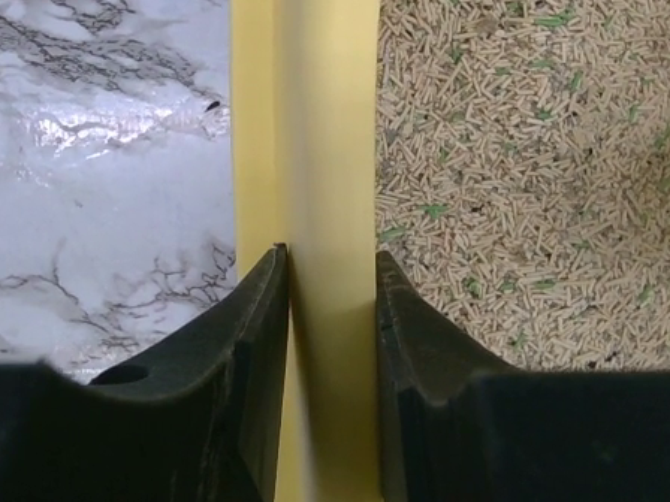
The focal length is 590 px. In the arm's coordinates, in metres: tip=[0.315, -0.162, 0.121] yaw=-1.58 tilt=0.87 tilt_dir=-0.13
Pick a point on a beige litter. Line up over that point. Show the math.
Beige litter: at (594, 3)
Going straight down, the gripper lands at: (331, 263)
Gap right in the picture ≈ 0.114 m
Gap up in the picture ≈ 0.092 m
Picture right, in the arm's axes = (cos(yaw), sin(yaw)) = (cos(-1.58), sin(-1.58)) = (-0.009, -1.000)
Picture up, in the arm's axes = (-sin(yaw), cos(yaw)) = (1.000, -0.009)
Move = gap right * picture right + gap up * picture up = 0.114 * (-0.009, -1.000) + 0.092 * (1.000, -0.009) = (0.091, -0.115) m
Goal = tip + move = (0.315, -0.162) + (0.091, -0.115) = (0.406, -0.277) m
Length of the move = sqrt(0.091^2 + (-0.115)^2) = 0.147 m
Lined up before the move (within 0.02 m)? 0.147 >= 0.02, so no
